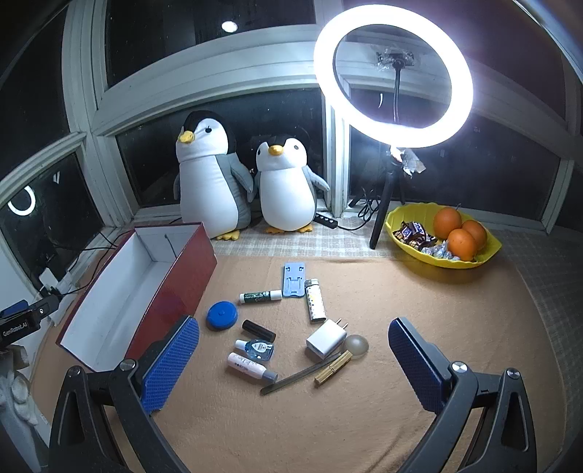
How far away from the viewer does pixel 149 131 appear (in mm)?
483

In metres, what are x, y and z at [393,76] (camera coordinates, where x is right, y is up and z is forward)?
(0.196, 0.344, 0.305)

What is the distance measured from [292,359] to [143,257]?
0.40 meters

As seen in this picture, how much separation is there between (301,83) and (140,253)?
507 millimetres

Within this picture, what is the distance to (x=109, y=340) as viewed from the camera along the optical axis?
299 mm

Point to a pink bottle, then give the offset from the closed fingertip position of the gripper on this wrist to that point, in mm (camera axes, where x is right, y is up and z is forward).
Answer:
(251,367), offset (-55, -114, 135)

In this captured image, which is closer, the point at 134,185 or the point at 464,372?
the point at 464,372

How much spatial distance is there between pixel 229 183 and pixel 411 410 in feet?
1.72

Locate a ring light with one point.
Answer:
[392,73]

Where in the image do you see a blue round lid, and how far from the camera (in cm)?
(222, 315), 33.7 cm

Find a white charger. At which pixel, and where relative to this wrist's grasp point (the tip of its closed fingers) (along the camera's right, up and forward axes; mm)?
[325, 339], offset (44, -81, 157)

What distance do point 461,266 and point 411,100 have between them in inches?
14.50

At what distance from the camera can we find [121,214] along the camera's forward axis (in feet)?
2.01

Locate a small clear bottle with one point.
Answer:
(257,350)

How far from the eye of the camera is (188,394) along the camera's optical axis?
0.25 m

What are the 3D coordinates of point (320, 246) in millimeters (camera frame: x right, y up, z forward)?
(57, 12, 469)

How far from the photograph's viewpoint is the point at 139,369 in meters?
0.06

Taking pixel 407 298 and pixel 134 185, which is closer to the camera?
pixel 407 298

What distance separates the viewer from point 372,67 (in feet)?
0.98

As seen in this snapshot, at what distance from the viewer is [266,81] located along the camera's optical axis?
0.36m

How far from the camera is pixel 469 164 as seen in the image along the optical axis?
0.44 m

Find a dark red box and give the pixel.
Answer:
(182, 276)

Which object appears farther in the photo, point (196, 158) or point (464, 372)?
point (196, 158)
